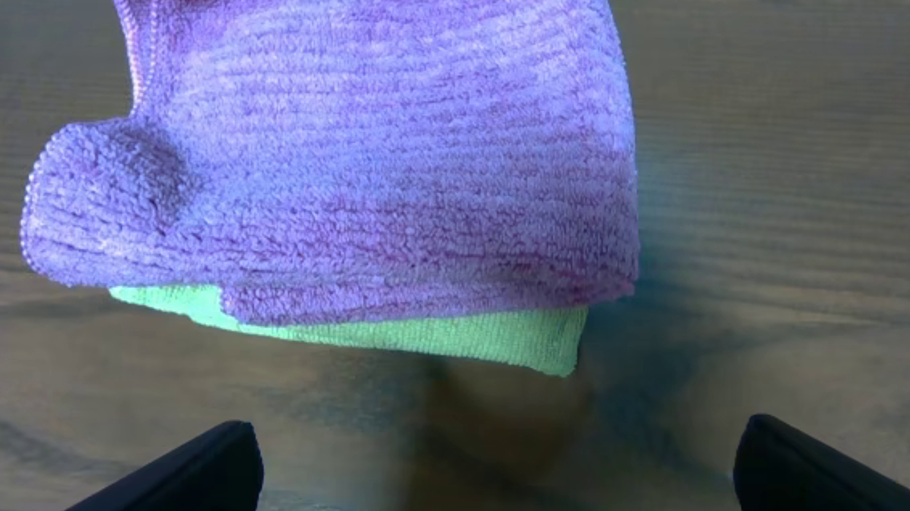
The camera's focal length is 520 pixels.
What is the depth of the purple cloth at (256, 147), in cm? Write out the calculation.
True size ≈ 15.6 cm
Opposite edges: (47, 147), (634, 147)
Size in pixels = 634 - 47 = 587 px
Distance = focal length × true size / size in pixels = 520 × 15.6 / 587 = 13.8 cm
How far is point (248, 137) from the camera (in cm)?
16.1
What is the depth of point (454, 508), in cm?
17.4
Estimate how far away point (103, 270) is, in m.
0.123
